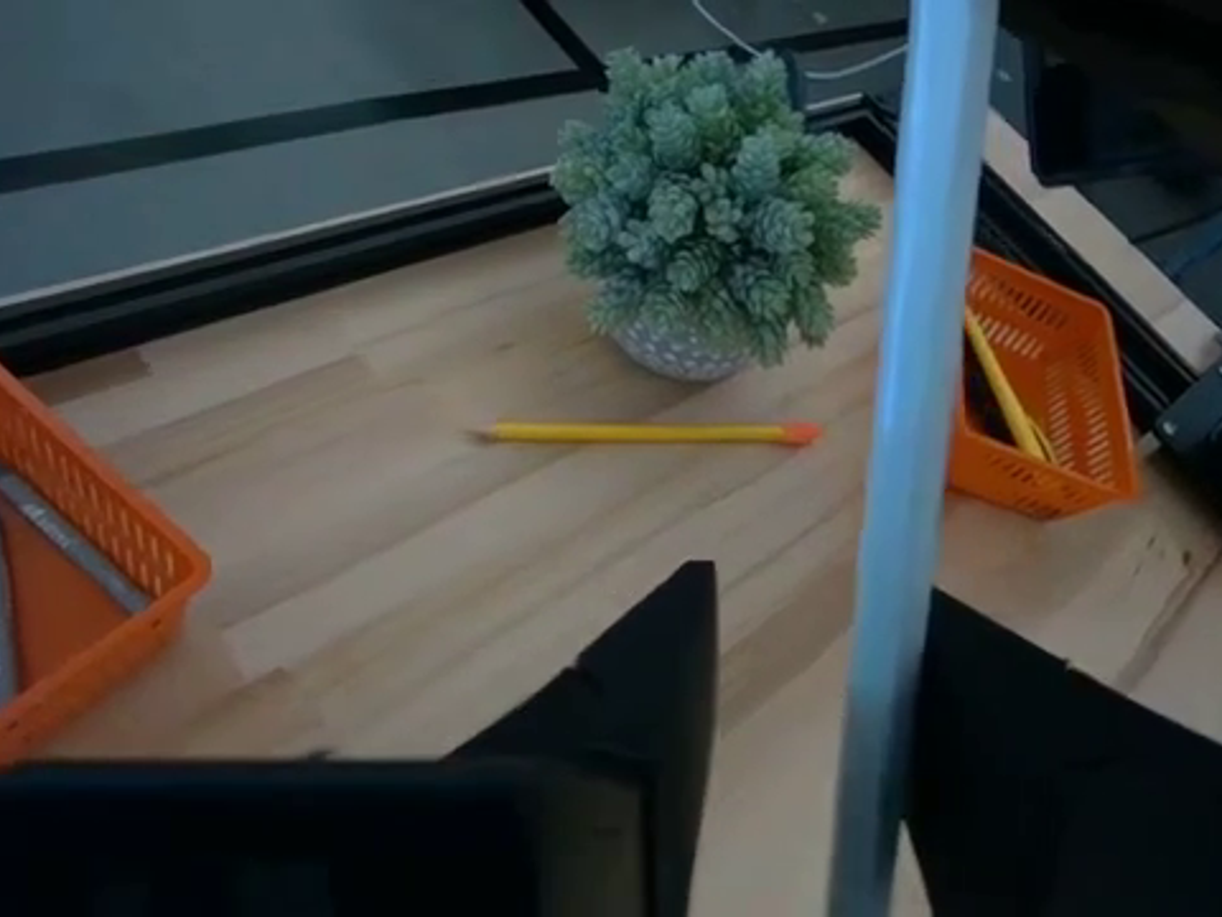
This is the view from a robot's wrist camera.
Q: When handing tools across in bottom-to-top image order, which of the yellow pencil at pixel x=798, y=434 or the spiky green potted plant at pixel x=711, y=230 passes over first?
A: the yellow pencil
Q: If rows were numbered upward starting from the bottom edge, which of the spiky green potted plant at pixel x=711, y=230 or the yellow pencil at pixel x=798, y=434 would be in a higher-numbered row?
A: the spiky green potted plant
